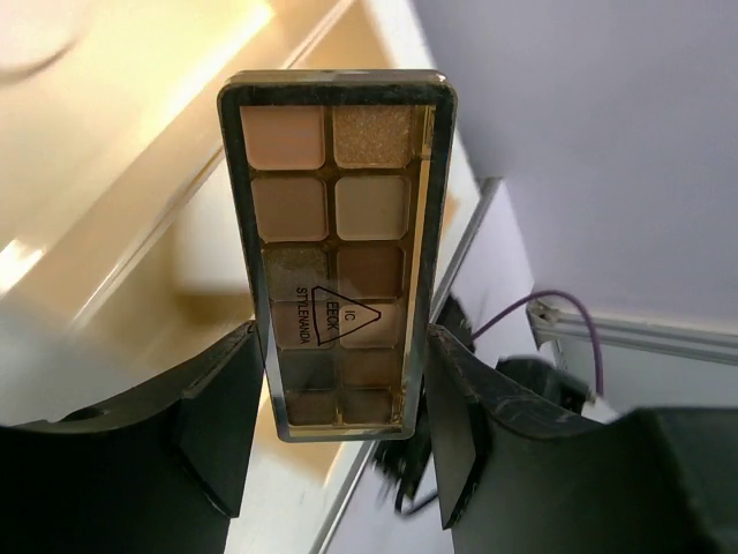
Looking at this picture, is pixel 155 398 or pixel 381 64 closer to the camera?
pixel 155 398

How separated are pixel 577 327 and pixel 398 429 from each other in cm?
64.6

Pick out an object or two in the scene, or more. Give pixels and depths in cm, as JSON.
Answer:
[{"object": "brown eyeshadow palette", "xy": [340, 208], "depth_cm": 11.2}]

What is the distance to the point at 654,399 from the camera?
77.1 cm

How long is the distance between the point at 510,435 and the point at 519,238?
25.59 inches

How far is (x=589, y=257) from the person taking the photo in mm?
638

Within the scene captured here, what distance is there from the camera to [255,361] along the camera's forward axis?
13.5 centimetres

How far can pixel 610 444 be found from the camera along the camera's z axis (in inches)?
1.66

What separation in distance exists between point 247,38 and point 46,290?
180 mm

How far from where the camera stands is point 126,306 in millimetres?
230

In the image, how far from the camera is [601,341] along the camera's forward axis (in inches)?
28.37

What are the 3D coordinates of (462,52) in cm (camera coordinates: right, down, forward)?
(10.8, -24.1, 47.3)

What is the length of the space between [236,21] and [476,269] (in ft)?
1.282

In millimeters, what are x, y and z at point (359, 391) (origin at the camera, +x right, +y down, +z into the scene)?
(0, 37, 150)

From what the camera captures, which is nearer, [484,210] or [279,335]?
[279,335]

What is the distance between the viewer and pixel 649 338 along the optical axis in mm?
662

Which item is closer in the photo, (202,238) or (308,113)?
(308,113)

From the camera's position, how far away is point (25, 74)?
18.5cm
